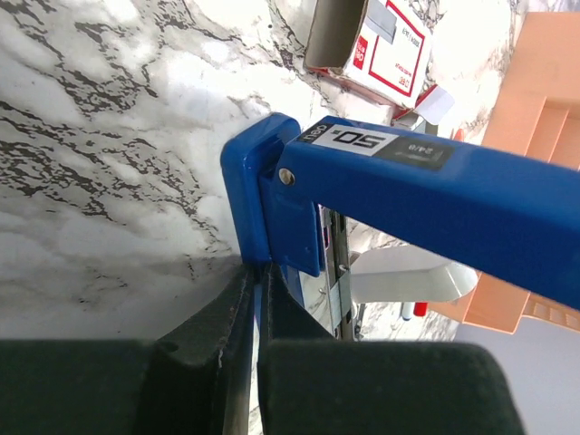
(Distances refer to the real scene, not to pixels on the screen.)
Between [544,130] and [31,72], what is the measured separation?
18.13 inches

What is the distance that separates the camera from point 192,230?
122 mm

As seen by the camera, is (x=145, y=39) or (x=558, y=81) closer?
(x=145, y=39)

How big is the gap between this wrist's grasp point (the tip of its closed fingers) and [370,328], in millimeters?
187

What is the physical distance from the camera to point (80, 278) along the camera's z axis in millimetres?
96

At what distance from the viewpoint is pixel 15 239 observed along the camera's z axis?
0.266 feet

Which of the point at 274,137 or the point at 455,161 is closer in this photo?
the point at 455,161

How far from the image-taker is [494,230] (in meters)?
0.09

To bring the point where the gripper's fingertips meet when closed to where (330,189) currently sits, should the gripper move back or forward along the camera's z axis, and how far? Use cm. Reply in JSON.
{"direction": "back", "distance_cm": 3.8}

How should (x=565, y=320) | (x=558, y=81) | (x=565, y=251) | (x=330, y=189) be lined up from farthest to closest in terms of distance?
(x=565, y=320), (x=558, y=81), (x=330, y=189), (x=565, y=251)

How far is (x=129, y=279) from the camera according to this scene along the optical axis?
4.26 inches

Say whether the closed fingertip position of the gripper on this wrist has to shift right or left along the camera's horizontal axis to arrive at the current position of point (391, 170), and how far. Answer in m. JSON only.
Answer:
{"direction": "right", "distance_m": 0.037}

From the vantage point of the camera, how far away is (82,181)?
0.09 m

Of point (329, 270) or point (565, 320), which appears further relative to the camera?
point (565, 320)

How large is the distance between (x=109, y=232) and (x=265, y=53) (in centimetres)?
7.2

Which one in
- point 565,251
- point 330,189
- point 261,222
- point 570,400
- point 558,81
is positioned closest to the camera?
point 565,251

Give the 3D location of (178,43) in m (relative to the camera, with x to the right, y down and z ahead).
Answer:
(-0.028, -0.044, 0.099)

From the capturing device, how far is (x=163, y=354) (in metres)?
0.04

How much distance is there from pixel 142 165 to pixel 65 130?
2.1cm

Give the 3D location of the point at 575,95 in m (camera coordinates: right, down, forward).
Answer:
(0.268, -0.114, 0.375)

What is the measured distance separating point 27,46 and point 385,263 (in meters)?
0.14

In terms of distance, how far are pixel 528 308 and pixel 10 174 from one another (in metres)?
0.65

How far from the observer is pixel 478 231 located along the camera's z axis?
88 mm

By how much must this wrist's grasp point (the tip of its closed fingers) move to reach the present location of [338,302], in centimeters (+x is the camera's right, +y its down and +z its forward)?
(3.1, 1.3, 0.7)

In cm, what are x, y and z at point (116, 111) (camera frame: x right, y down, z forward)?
(-4.1, -2.5, 9.1)

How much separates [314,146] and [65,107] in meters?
0.06

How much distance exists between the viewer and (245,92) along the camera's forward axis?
122mm
